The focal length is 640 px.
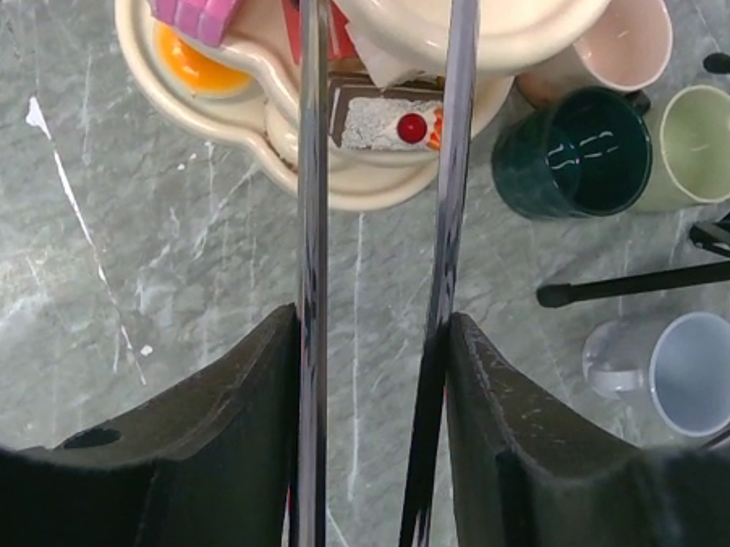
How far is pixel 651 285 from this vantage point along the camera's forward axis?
1.408 ft

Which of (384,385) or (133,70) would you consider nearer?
(133,70)

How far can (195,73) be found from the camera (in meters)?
0.392

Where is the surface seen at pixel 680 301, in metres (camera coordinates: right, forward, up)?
(0.276, 0.537, -0.025)

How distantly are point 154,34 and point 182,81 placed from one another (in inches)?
1.39

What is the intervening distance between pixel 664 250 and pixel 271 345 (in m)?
0.499

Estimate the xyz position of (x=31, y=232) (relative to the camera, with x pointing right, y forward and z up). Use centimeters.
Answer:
(-20.5, 40.0, 2.6)

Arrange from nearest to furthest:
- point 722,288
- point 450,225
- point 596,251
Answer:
1. point 450,225
2. point 596,251
3. point 722,288

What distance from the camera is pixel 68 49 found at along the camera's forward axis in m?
0.406

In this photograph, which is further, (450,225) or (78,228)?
(78,228)

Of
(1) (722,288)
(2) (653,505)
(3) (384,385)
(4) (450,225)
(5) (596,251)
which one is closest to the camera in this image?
(2) (653,505)

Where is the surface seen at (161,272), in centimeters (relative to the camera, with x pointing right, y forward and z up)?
(-13.2, 42.1, 0.1)

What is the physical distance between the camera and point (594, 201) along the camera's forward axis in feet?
1.483

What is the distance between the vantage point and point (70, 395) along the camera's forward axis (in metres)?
0.406

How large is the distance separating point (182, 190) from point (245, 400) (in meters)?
0.355

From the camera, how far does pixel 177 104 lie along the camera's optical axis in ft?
1.344

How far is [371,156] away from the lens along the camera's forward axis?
0.297 meters

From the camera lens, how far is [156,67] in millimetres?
406

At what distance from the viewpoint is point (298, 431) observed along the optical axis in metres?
0.135

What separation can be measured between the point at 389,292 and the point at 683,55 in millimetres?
350

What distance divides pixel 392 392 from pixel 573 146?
23.1 cm

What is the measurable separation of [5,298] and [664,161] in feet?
1.444

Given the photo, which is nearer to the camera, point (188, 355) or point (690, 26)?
point (188, 355)
